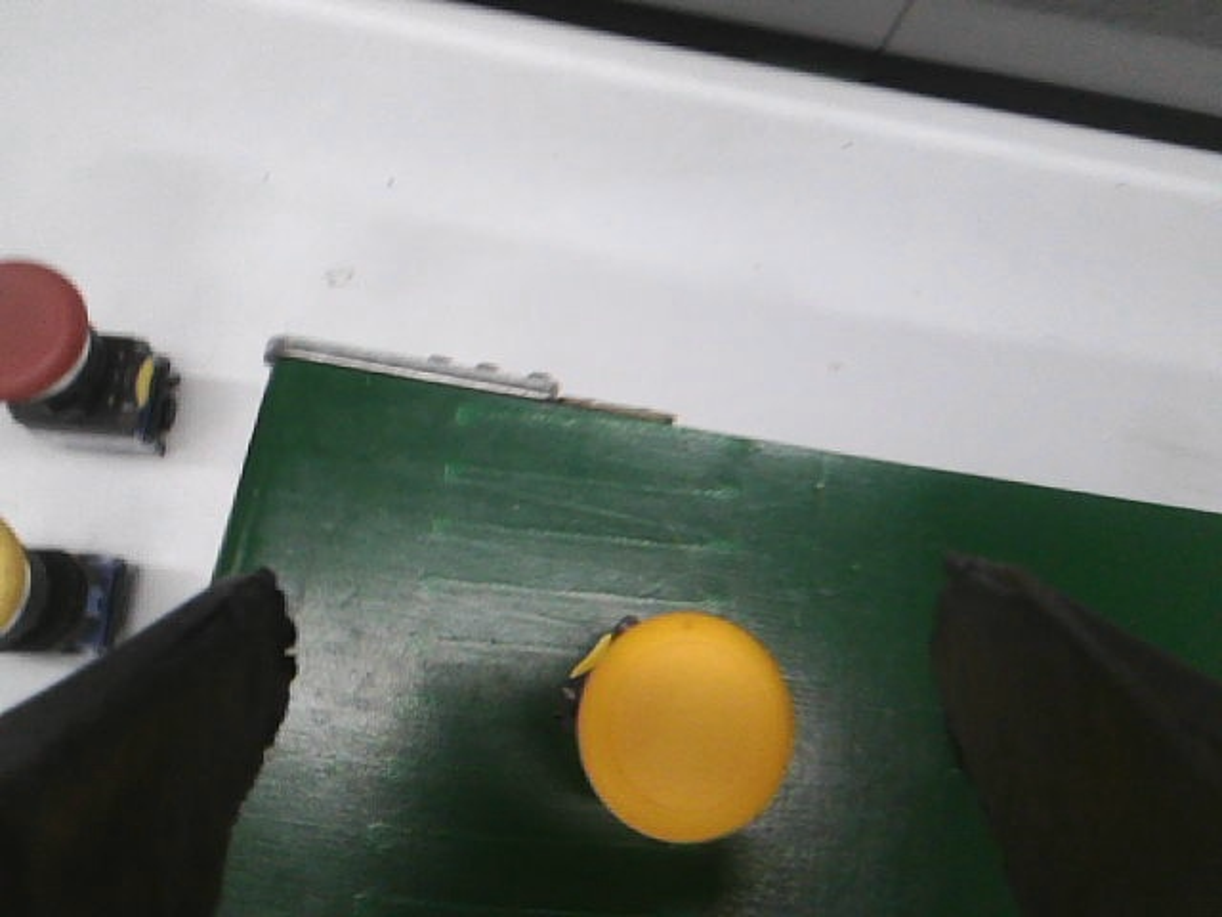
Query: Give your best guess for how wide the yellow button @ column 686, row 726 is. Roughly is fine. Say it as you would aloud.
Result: Thirty-eight millimetres.
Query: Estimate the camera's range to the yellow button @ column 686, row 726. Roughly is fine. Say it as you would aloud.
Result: One hundred fifty-eight millimetres.
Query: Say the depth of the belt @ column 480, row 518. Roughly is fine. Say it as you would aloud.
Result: Two hundred forty-three millimetres.
